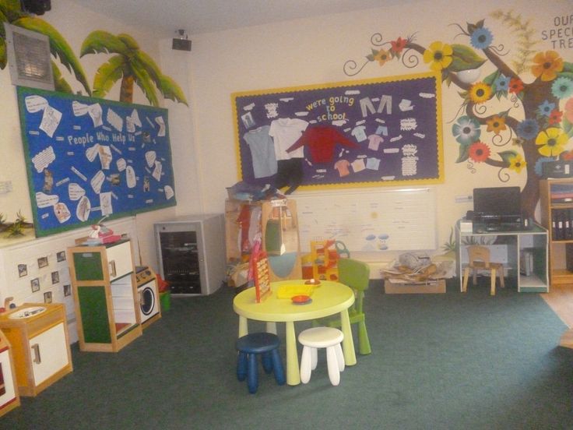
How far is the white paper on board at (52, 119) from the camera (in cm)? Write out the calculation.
Edges: (55, 108), (43, 132)
Physical size ≈ 21.6 cm
Size in the image = √((55 − 43)² + (132 − 108)²) = 27 px
Focal length ≈ 480 px
Depth = focal length × physical size / size in the image = 480 × 21.6 / 27 = 384.0 cm
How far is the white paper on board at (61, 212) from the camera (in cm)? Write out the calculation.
Edges: (56, 202), (66, 221)
Physical size ≈ 17.9 cm
Size in the image = √((66 − 56)² + (221 − 202)²) = 21 px
Depth = focal length × physical size / size in the image = 480 × 17.9 / 21 = 409.1 cm
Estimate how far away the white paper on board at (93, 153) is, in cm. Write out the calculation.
Edges: (98, 143), (88, 160)
Physical size ≈ 18.5 cm
Size in the image = √((98 − 88)² + (160 − 143)²) = 20 px
Depth = focal length × physical size / size in the image = 480 × 18.5 / 20 = 444.0 cm
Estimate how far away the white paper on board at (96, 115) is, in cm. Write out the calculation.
Edges: (92, 103), (100, 126)
Physical size ≈ 22.2 cm
Size in the image = √((100 − 92)² + (126 − 103)²) = 24 px
Depth = focal length × physical size / size in the image = 480 × 22.2 / 24 = 444.0 cm
